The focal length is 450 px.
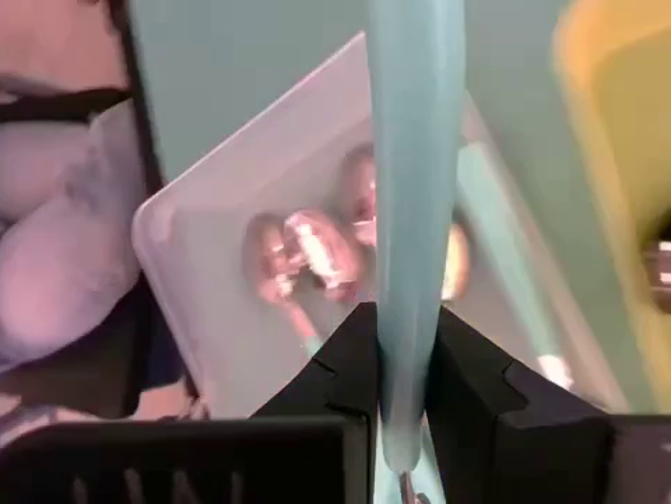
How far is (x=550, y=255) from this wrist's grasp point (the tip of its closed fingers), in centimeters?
13.5

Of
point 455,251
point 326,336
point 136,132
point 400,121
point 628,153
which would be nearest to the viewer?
point 400,121

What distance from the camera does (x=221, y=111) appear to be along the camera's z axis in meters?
0.293

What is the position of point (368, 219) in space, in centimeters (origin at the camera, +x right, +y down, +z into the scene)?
(1.8, -1.8, 24.9)

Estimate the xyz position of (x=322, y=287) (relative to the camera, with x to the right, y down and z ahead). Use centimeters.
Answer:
(-0.7, 2.0, 26.3)

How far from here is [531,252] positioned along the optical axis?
21.5cm

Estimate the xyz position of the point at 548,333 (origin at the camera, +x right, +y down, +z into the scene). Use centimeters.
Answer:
(10.4, 4.0, 21.5)

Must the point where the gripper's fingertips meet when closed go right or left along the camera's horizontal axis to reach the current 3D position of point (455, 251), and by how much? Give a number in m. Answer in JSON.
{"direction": "right", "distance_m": 0.043}

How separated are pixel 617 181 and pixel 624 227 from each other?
0.021 meters

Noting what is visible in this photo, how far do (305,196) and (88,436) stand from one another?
23.9cm

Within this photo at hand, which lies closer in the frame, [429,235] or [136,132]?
[429,235]

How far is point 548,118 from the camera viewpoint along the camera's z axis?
20.6 cm

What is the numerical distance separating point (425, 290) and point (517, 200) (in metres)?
0.164

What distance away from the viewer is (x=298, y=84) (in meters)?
0.265

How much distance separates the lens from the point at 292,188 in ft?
0.899

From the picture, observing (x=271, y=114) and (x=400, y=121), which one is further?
(x=271, y=114)

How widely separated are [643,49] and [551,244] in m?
0.092

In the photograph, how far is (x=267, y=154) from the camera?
10.99 inches

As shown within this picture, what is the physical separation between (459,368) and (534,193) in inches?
6.52

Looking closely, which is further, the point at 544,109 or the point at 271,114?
the point at 271,114

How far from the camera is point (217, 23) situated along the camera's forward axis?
11.30 inches

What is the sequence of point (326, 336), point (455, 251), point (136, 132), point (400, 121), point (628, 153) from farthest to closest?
point (136, 132) → point (326, 336) → point (455, 251) → point (628, 153) → point (400, 121)

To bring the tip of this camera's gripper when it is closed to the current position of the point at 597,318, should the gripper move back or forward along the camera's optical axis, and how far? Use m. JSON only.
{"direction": "forward", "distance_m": 0.096}

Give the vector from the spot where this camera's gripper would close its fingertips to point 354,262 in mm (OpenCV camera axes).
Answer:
(-7, -13, 144)

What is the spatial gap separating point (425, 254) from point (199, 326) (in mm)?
278

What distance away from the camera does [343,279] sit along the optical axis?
0.829 ft

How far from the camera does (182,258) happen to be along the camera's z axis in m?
0.321
